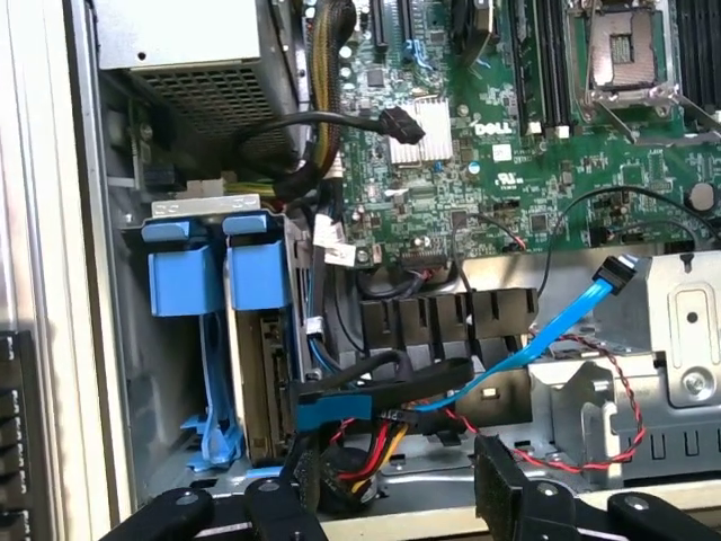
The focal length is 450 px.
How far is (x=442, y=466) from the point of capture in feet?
0.76

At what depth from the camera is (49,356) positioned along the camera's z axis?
33.8 centimetres

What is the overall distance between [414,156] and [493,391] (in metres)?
0.17

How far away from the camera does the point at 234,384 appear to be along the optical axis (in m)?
0.19

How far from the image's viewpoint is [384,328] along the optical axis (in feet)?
0.82

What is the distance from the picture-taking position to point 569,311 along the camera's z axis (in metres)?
0.21

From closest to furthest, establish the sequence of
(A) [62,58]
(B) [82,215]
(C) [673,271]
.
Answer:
1. (B) [82,215]
2. (C) [673,271]
3. (A) [62,58]

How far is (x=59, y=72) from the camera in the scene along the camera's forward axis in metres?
0.34

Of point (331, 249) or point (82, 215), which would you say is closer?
point (82, 215)

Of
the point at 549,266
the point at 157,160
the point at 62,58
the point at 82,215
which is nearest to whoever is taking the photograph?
the point at 82,215

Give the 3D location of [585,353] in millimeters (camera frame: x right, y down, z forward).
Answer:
(130, 45, 253)

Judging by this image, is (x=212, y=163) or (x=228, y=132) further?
(x=212, y=163)

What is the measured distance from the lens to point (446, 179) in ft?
1.06

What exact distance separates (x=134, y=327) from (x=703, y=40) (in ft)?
1.40

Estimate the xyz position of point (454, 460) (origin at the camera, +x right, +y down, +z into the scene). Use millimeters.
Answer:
(50, 98, 233)

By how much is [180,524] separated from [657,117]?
39.3 cm

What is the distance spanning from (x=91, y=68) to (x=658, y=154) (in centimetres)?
36.6

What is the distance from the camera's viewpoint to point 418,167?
12.51 inches

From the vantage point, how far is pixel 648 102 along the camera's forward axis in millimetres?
319

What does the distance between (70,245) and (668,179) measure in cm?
45.8

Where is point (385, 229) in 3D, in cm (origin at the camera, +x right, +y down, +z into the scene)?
(1.9, -3.4, 32.3)

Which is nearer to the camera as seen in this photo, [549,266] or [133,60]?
[133,60]

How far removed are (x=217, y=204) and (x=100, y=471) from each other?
279 mm
